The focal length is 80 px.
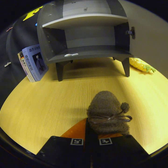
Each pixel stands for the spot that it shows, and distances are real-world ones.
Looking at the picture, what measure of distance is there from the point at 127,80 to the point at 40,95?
42.5cm

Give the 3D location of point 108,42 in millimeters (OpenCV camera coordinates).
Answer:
(163, -340, 432)

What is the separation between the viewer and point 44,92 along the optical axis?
32.7 cm

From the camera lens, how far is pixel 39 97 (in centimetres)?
29.9

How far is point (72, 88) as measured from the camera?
0.327 metres

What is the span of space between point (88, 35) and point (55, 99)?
49.9 cm

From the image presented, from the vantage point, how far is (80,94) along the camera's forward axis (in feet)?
0.929

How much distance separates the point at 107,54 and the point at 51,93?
11.76 inches

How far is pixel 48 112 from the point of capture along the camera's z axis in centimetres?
22.2

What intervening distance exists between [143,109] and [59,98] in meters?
0.301

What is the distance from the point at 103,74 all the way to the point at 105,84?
0.091 meters

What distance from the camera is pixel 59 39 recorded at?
0.360m

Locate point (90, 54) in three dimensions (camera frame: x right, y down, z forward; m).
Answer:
(0.022, -0.129, 0.263)

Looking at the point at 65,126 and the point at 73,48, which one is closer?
the point at 65,126

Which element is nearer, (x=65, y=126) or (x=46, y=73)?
(x=65, y=126)

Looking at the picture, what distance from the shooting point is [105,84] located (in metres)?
0.315

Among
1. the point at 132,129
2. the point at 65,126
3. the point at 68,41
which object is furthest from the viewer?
the point at 68,41

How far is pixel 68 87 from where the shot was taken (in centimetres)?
33.5

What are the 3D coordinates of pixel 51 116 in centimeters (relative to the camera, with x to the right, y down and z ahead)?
(-10.9, 12.0, 20.5)

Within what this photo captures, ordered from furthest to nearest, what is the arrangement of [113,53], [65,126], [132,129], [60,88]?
[60,88] → [113,53] → [65,126] → [132,129]

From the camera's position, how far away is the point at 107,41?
0.427 m

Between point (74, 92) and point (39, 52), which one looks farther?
point (39, 52)

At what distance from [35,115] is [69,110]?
0.138 meters
